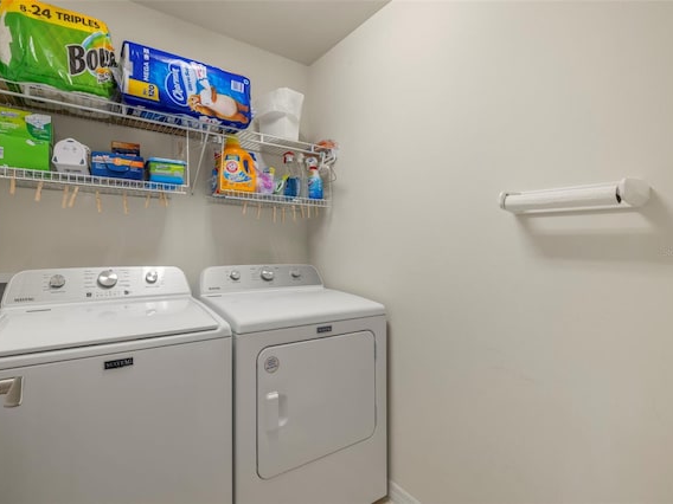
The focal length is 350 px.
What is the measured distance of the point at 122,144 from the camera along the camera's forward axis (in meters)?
1.63

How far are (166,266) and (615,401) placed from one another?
1.83 m

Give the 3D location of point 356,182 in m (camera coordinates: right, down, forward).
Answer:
(0.11, -0.39, 1.97)

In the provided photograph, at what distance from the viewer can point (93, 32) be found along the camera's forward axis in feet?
4.40

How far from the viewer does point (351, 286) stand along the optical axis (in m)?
2.02

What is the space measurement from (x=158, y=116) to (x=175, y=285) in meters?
0.78

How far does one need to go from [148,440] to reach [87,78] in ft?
4.38

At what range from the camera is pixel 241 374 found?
1.30 m

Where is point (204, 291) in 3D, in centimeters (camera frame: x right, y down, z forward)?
(-67, 20, 176)

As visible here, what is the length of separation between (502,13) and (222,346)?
1.59 metres

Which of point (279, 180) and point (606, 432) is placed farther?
point (279, 180)

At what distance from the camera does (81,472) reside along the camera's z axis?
3.38 feet

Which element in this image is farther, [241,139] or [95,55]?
[241,139]

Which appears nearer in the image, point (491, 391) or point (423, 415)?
point (491, 391)

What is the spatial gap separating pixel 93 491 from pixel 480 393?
53.6 inches

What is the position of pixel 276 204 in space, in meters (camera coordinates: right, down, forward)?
(-0.36, -0.29, 2.11)

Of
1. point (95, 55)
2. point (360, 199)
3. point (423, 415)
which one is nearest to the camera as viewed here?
point (95, 55)

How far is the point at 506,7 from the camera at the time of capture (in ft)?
4.30

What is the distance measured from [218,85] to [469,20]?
43.4 inches

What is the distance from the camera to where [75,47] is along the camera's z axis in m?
1.30

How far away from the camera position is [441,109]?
154cm

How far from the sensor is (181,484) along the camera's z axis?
3.90 ft

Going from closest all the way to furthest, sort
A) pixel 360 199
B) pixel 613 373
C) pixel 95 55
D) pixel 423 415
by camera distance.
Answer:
pixel 613 373 → pixel 95 55 → pixel 423 415 → pixel 360 199
